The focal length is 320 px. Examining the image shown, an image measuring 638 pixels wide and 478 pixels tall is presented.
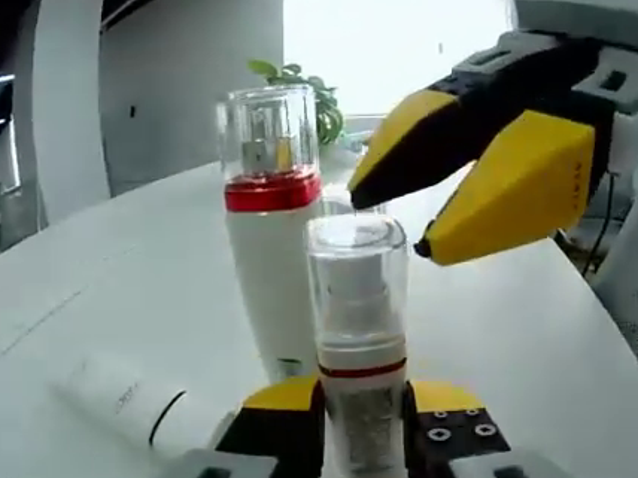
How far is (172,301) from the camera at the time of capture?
28.6cm

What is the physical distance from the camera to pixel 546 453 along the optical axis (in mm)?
101

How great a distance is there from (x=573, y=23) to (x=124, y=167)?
12.166 feet

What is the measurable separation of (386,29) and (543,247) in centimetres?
229.0

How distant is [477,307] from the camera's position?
0.763ft

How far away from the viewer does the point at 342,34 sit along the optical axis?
2052 mm

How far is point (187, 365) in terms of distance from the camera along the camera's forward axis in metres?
0.20

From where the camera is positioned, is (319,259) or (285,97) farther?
(285,97)

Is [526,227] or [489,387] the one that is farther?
[489,387]

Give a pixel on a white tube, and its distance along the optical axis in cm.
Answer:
[125,399], 13.9 cm

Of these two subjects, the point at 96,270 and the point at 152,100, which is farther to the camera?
the point at 152,100

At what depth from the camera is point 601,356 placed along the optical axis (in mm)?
144

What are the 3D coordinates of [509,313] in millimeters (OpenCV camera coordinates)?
(152, 62, 217)

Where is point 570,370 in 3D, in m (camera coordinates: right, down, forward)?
(0.163, 0.089, 0.145)

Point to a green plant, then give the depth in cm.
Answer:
[330, 118], 92.0 cm

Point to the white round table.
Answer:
(58, 328)

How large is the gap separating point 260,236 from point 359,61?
2403 millimetres

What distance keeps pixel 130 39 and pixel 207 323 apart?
372.0cm

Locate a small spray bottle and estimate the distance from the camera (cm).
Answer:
(358,335), 8.4 cm

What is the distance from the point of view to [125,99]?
8.734 ft

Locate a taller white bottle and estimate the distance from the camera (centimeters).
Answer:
[270, 239], 12.4 centimeters

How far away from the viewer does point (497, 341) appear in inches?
7.50
